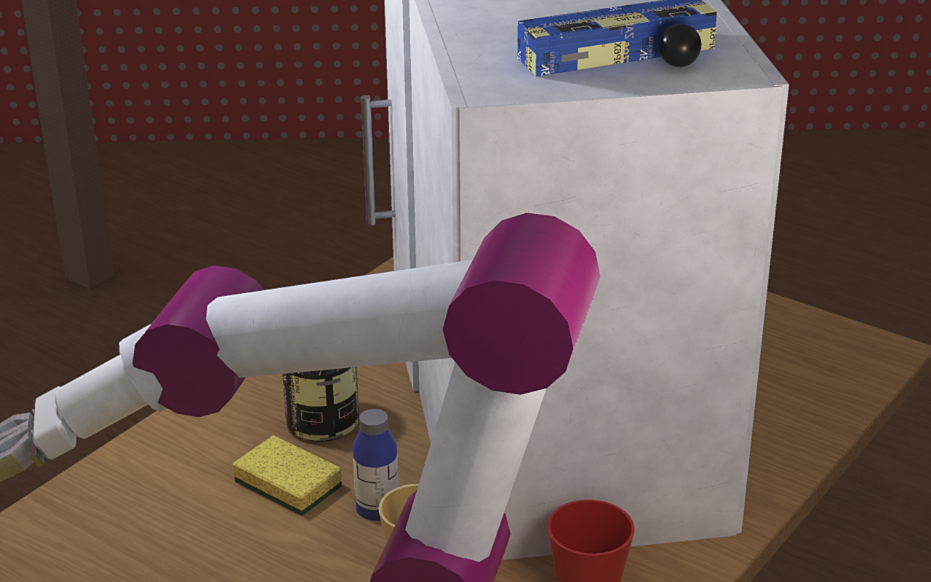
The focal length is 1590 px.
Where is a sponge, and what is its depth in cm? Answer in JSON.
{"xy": [287, 475], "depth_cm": 175.5}
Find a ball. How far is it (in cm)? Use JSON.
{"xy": [679, 45], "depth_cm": 145.0}
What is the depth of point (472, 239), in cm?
146.9
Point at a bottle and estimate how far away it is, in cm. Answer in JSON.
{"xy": [374, 463], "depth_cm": 168.9}
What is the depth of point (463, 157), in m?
1.425
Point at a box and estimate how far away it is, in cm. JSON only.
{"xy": [608, 35], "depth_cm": 146.5}
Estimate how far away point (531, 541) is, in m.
1.665
